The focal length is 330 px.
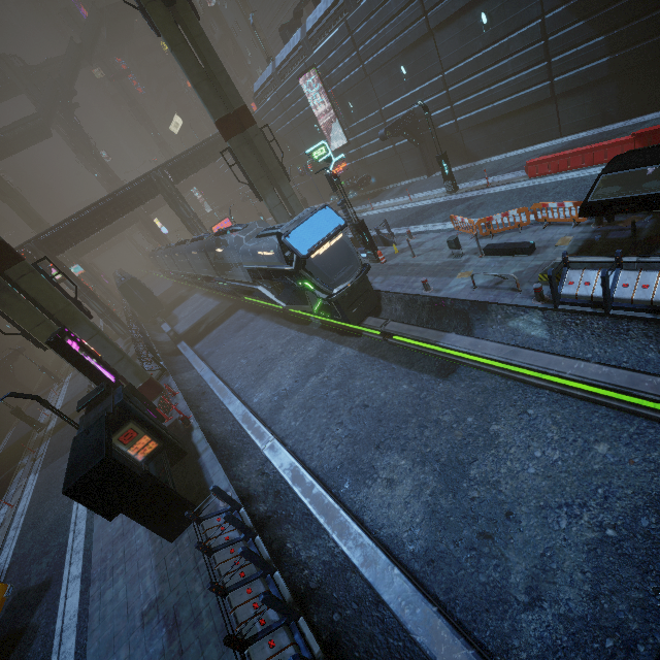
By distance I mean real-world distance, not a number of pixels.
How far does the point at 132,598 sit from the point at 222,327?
19441 millimetres

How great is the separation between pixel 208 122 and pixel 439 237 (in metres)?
73.0

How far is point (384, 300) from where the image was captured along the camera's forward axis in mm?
15766

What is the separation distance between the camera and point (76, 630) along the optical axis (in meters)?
9.23

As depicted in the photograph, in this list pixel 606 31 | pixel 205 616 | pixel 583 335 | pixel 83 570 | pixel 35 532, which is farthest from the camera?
pixel 606 31

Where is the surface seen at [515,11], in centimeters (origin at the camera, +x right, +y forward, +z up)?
(959, 1709, 1648)

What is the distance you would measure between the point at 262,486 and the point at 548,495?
8144 mm

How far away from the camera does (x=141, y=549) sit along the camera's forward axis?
410 inches

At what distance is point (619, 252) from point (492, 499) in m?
6.88

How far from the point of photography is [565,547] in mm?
6391

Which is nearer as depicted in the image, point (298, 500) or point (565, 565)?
point (565, 565)

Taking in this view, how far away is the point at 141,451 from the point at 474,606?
11575mm

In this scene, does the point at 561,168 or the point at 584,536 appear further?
the point at 561,168

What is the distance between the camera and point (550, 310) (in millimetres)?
9789

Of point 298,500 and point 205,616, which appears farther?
point 298,500

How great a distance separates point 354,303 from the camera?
14602mm

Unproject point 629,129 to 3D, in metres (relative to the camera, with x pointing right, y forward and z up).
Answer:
(14.40, 15.86, 9.64)

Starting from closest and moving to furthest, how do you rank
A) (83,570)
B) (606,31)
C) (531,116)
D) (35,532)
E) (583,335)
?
(583,335), (83,570), (35,532), (606,31), (531,116)

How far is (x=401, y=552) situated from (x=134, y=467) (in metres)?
9.97

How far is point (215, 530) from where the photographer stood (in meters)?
8.71

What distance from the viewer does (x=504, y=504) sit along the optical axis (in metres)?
7.43

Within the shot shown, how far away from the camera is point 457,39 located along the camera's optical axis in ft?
64.5

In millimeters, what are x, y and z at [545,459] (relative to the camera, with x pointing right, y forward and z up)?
(5042, 7738, -3035)
